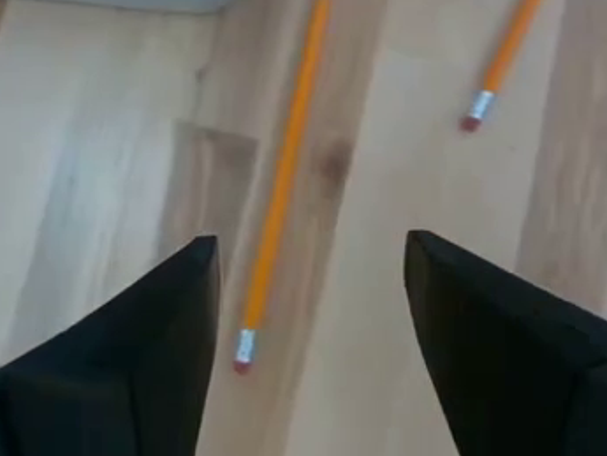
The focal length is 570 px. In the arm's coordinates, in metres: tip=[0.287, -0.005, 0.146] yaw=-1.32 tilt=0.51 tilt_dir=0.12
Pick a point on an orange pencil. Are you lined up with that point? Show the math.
Orange pencil: pixel (284, 171)
Spot straight below the gripper: (257, 252)
Error right in the picture ≈ 0.013 m
Error up in the picture ≈ 0.037 m
Picture right, in the arm's axes = (cos(yaw), sin(yaw)) = (cos(-1.32), sin(-1.32)) = (0.248, -0.969)
Picture up, in the arm's axes = (-sin(yaw), cos(yaw)) = (0.969, 0.248)
Move = error right × picture right + error up × picture up = 0.013 × (0.248, -0.969) + 0.037 × (0.969, 0.248) = (0.039, -0.003) m
Target = tip + move = (0.287, -0.005) + (0.039, -0.003) = (0.326, -0.008) m
Distance to move = √(0.039² + (-0.003)²) = 0.039 m
Lined up (within 0.02 m)? 0.039 ≥ 0.02, so no
